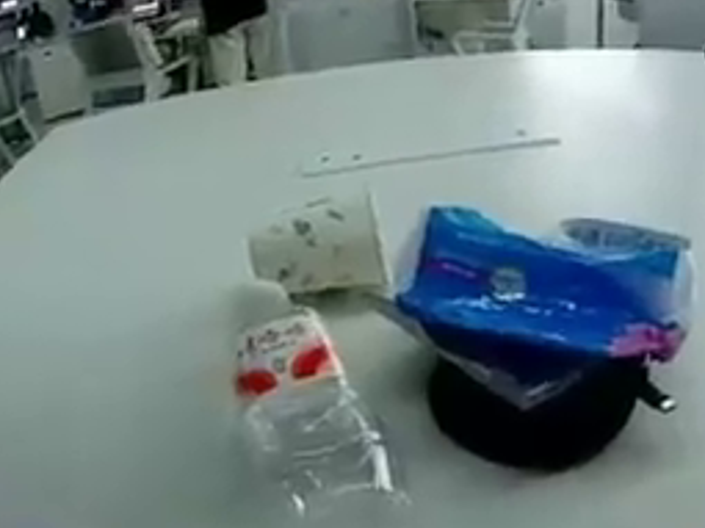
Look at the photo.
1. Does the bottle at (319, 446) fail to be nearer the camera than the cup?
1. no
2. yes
1
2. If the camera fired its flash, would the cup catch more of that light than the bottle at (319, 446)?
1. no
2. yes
1
